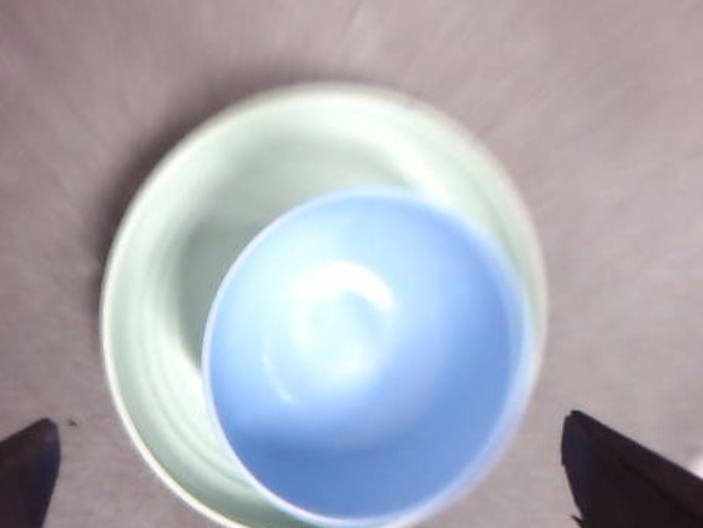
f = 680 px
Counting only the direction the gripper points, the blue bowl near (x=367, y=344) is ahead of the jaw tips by 7.5 in.
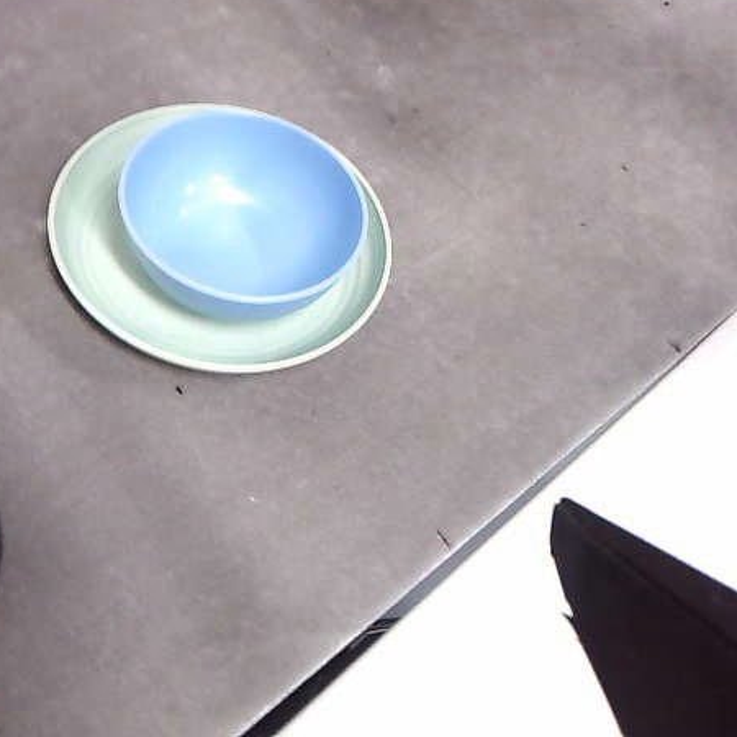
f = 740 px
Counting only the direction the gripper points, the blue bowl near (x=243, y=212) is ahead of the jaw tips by 14.0 in.
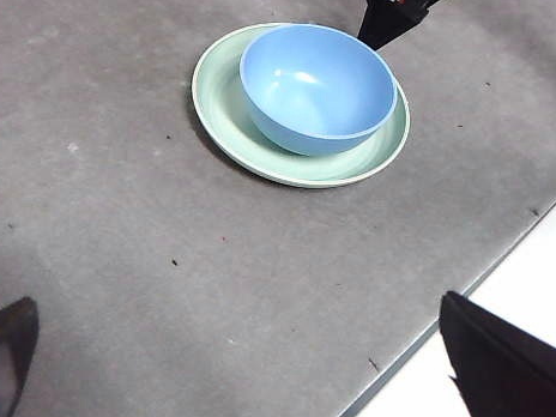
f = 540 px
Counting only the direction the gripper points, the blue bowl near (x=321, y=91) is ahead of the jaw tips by 15.8 in.
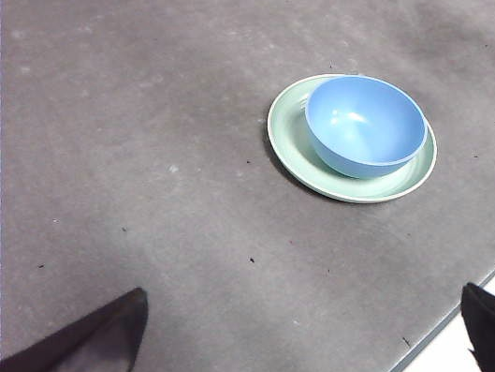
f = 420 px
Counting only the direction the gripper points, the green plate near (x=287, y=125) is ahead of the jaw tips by 15.5 in.
